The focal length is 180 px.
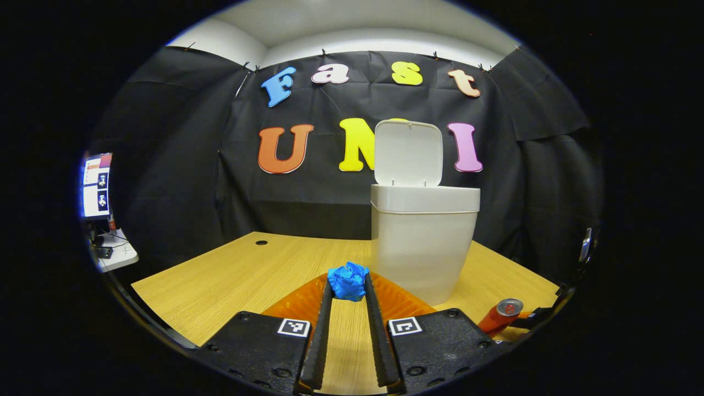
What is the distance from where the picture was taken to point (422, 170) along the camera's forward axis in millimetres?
407

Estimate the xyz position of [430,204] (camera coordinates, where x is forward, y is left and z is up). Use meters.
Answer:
(0.231, -0.115, -0.004)

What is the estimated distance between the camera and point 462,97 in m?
0.641

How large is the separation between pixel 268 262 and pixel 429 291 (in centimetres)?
44.6

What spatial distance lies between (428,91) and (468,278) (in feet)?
3.236

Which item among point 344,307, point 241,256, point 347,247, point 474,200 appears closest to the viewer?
point 474,200

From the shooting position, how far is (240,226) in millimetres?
803

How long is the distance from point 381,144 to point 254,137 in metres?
0.721

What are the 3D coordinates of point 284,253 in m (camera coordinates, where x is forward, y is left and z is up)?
(0.542, 0.220, -0.200)

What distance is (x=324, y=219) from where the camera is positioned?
761 millimetres

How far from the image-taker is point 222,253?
46.8cm

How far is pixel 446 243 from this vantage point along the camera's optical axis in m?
0.242

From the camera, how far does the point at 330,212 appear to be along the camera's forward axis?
2.479ft

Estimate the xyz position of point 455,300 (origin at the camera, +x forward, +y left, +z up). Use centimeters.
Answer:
(27.4, -23.0, -24.4)

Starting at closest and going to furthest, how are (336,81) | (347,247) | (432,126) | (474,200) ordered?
(474,200) < (432,126) < (347,247) < (336,81)

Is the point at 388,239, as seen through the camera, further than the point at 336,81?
No

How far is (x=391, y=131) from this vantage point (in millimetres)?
389

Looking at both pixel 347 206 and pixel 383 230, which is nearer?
pixel 383 230

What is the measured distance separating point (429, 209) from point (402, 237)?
61 mm

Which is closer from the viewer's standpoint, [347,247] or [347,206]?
[347,247]

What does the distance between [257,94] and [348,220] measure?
3.143 ft

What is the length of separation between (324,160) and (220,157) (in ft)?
1.907

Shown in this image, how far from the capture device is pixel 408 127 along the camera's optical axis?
38.2cm
